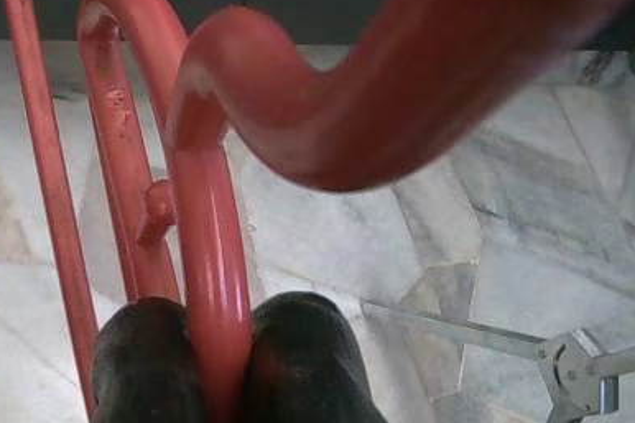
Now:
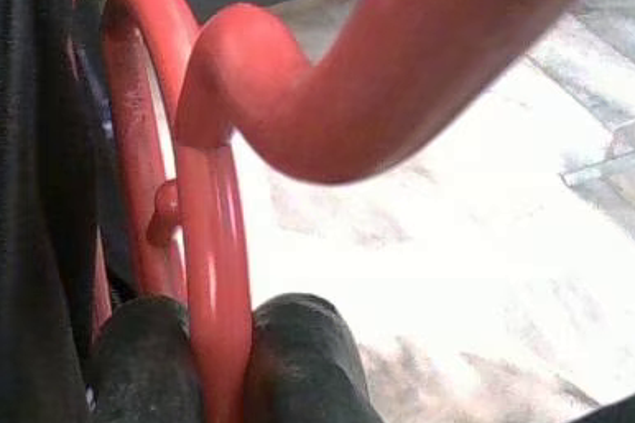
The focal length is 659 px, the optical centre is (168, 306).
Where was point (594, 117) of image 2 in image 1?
[414, 248]
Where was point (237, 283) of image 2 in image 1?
moved
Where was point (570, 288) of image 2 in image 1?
hidden
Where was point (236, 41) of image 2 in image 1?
moved
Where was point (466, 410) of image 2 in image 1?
out of view
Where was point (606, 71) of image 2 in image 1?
[444, 203]
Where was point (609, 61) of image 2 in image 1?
[450, 194]
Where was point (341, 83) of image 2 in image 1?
on the gripper
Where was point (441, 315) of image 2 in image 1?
hidden
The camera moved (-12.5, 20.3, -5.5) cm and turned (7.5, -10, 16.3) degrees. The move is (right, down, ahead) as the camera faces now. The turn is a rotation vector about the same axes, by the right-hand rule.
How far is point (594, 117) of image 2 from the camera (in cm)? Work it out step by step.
In image 1: (414, 248)
Lens distortion: small
Without the rotation = (414, 248) rotated by (-7.5, 10, -16.3) degrees = (534, 244)
Disparity in y = 244 − 117 = 127 px
Pixels from centre = 244 − 306 = -62 px
Depth = (focal length × move down − pixels from centre × move ahead) / disparity = (659 × 20.3 − (-62) × (-5.5)) / 127 = (13377.7 − 341) / 127 = 13036.7 / 127 = 102.7 cm
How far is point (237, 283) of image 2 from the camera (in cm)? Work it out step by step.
In image 1: it moved, so can't triangulate
Estimated depth ≈ 8.2 cm
